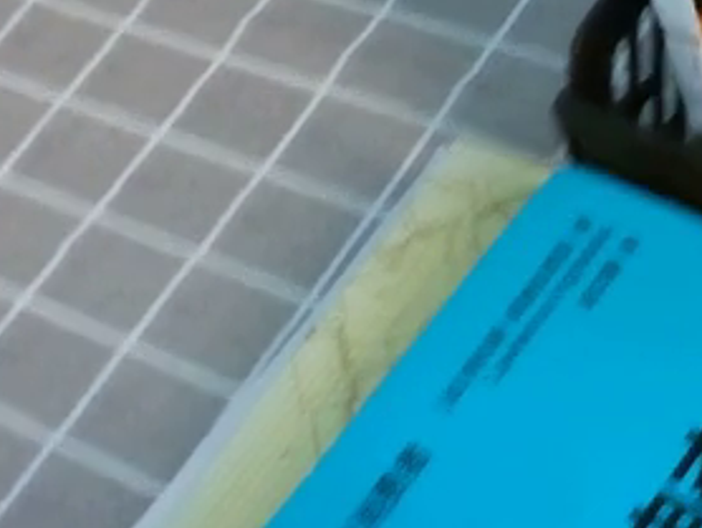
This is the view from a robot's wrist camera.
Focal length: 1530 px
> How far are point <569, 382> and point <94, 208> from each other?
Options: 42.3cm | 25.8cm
25.8cm
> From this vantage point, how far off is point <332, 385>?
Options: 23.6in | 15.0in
15.0in
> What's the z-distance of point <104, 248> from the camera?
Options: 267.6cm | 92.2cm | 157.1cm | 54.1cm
54.1cm
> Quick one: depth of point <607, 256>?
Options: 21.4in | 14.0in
14.0in
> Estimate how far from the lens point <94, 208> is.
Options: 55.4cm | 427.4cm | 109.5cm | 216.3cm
55.4cm
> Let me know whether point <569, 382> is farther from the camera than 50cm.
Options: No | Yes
No
